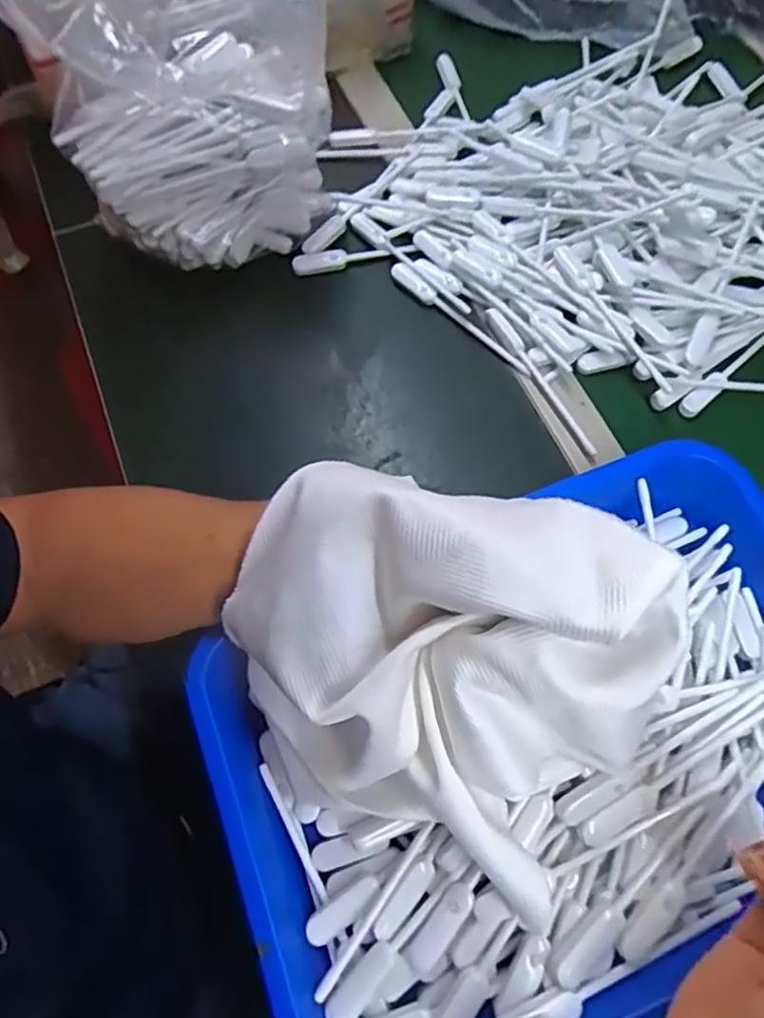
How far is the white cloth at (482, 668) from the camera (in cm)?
30.6
